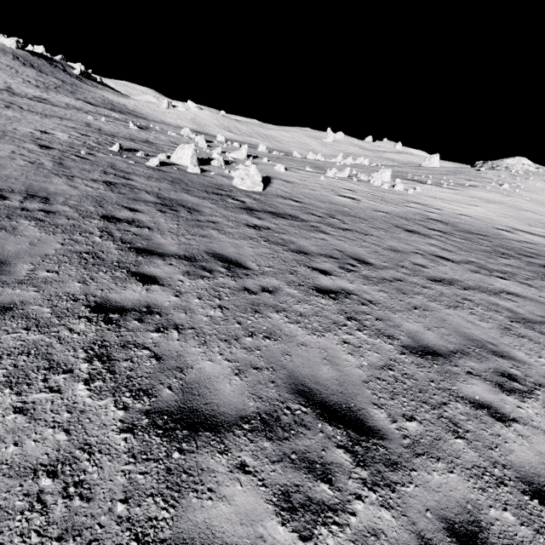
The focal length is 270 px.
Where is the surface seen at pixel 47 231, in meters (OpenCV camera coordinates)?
(-4.76, -0.87, 5.76)

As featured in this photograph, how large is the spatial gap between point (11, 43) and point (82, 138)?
89239 mm

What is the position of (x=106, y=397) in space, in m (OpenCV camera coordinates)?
(-1.73, 1.30, 2.83)

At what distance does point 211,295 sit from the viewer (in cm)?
494

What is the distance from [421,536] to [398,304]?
4.48 metres

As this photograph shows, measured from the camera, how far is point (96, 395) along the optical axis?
2.83 m

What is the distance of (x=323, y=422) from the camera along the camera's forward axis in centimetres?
313

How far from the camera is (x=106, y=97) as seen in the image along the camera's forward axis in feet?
231

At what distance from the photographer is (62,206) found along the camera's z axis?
713cm

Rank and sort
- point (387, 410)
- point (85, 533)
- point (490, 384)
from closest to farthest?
point (85, 533), point (387, 410), point (490, 384)

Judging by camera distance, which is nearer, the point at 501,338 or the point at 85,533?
the point at 85,533

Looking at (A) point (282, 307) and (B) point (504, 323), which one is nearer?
(A) point (282, 307)

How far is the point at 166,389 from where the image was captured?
3.06 meters

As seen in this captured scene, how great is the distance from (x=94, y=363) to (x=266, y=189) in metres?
13.8

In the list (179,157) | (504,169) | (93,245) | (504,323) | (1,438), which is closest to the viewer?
(1,438)

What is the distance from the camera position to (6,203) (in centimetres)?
656

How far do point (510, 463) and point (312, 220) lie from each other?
9.37 meters

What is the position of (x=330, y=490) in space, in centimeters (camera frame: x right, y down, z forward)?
(54, 202, 252)

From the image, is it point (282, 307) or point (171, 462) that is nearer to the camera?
point (171, 462)

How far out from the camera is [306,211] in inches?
498

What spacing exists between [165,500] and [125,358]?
165cm

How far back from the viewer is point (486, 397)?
13.5 feet

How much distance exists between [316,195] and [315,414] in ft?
49.7
